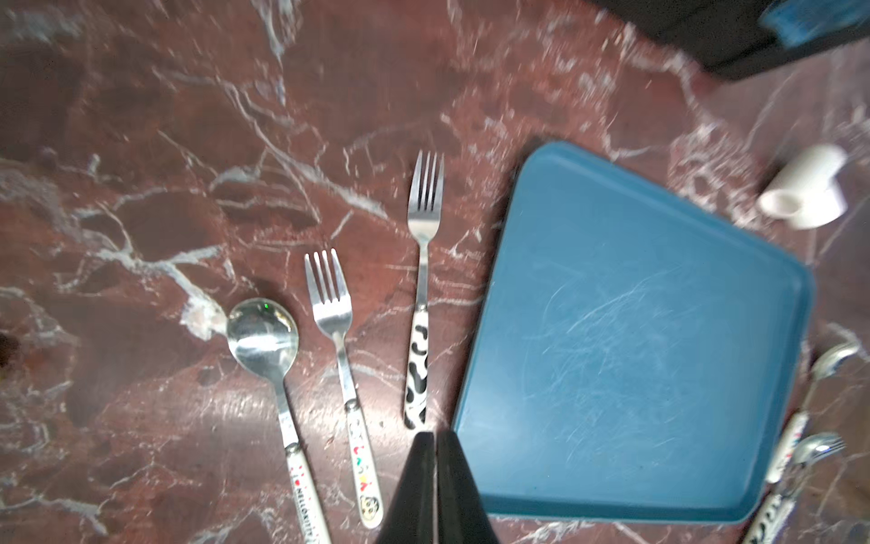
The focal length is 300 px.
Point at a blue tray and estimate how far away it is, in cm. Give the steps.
Location: (626, 390)
Edge pixels: (593, 517), (676, 196)
Size in the image = √((676 − 593)² + (517 − 196)²) = 332 px
True size ≈ 27.4 cm
Distance = focal length × true size ÷ size in the image = 300 × 27.4 ÷ 332 = 24.8 cm
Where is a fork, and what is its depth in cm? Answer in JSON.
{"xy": [427, 186], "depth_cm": 21.2}
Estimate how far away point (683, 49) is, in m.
0.258
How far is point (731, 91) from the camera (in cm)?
28.9
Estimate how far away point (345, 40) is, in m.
0.189
